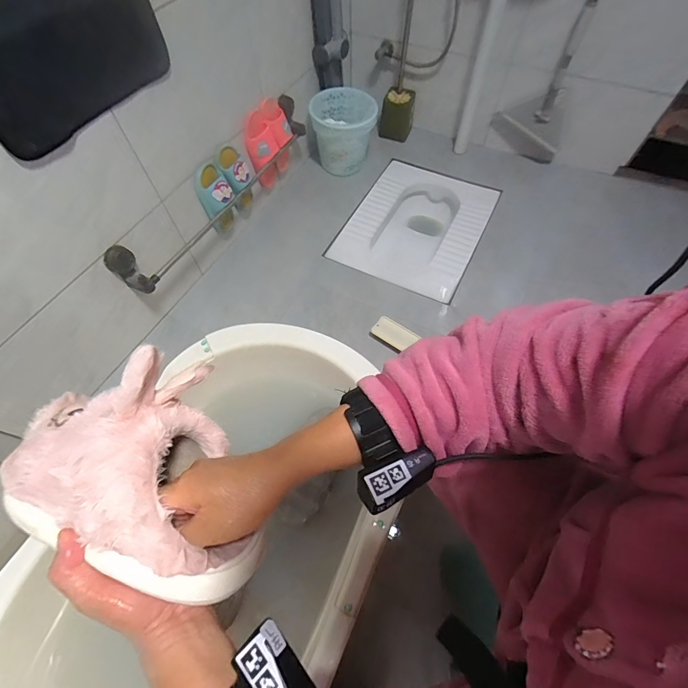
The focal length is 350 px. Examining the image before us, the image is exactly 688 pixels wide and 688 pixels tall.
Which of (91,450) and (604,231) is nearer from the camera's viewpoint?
(91,450)

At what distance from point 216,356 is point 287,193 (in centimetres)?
74.5

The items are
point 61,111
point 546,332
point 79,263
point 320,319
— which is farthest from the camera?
point 320,319

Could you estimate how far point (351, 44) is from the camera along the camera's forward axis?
4.109ft

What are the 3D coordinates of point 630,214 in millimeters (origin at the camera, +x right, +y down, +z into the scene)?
(935, -424, 1145)

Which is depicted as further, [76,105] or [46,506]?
[76,105]

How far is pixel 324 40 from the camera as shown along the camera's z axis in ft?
3.794

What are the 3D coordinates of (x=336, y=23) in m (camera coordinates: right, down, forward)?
(-0.023, -1.070, 1.172)

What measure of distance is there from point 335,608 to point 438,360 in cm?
43.2

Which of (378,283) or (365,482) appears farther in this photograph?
(378,283)

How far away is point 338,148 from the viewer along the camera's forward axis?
47.98 inches

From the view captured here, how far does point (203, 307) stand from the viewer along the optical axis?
105.3 cm

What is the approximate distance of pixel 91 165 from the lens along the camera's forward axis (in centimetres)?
68.0

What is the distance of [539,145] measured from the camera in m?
1.269

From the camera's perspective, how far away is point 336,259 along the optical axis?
1128mm

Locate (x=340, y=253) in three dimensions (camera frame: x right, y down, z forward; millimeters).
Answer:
(-11, -292, 1127)

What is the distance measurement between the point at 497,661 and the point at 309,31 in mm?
1532

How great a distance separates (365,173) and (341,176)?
0.154m

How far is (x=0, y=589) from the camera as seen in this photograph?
54.5 centimetres

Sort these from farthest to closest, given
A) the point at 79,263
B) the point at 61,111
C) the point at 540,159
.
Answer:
the point at 540,159
the point at 79,263
the point at 61,111

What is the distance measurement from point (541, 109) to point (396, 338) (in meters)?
0.951

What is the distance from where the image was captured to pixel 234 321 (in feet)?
3.446

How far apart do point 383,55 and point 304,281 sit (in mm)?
886
